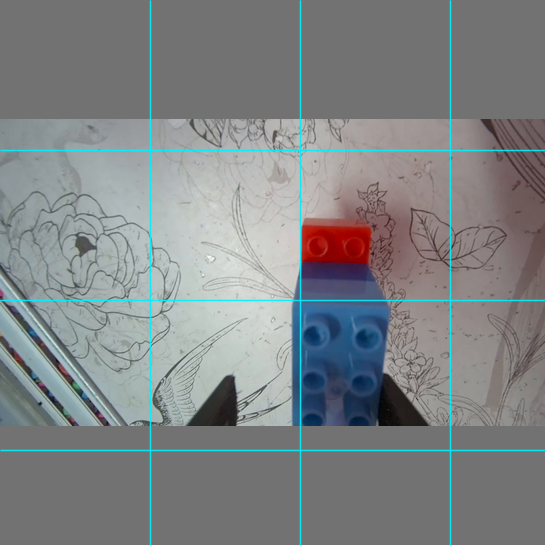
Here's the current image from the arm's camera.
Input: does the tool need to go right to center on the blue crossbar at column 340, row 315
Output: Yes
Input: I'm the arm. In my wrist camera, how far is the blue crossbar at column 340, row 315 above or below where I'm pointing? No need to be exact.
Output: 4 centimetres up
